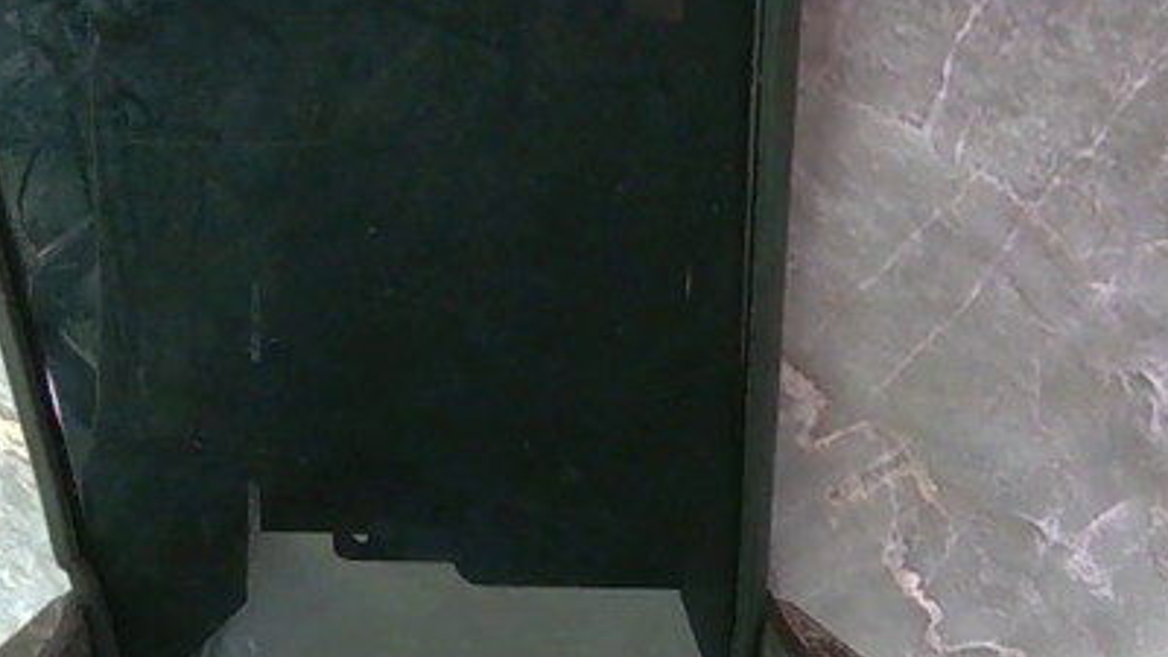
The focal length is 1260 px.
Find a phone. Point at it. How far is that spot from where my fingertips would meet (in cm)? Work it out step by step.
Where the fingertips would meet: pixel (436, 628), depth ~ 14.9 cm
Phone: pixel (360, 51), depth ~ 11.0 cm
Forward = object depth - fingertip depth = 11.0 - 14.9 = -3.9 cm
Right of the fingertips ~ -0.6 cm
Down from the fingertips ~ -5.5 cm
Distance = sqrt(forward**2 + right**2 + down**2) = sqrt((-3.9)**2 + (-0.6)**2 + (-5.5)**2) = 6.8 cm
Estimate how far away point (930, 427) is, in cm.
13.8
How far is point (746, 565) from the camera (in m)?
0.135
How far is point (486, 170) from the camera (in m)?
0.115
